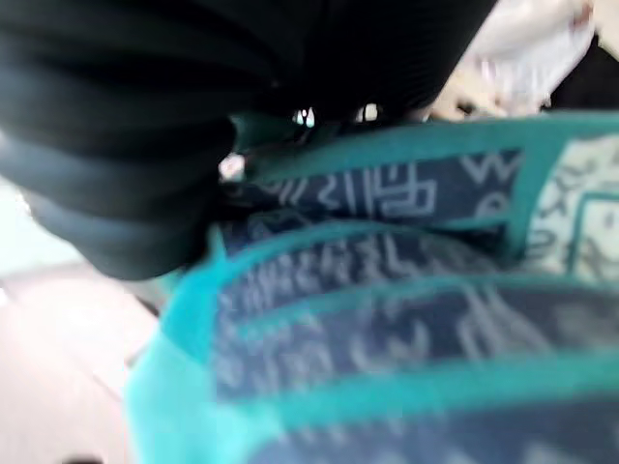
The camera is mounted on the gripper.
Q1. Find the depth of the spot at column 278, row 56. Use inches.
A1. 2.4

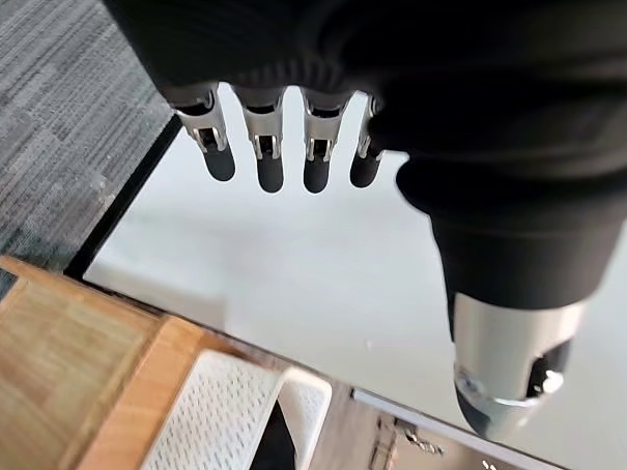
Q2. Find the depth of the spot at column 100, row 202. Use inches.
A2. 30.7

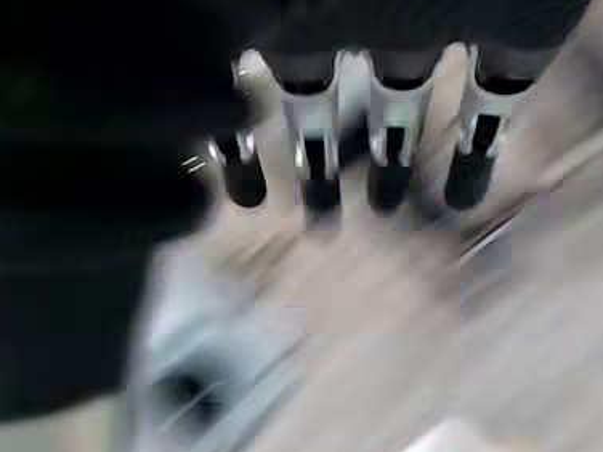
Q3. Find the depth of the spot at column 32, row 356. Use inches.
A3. 2.8

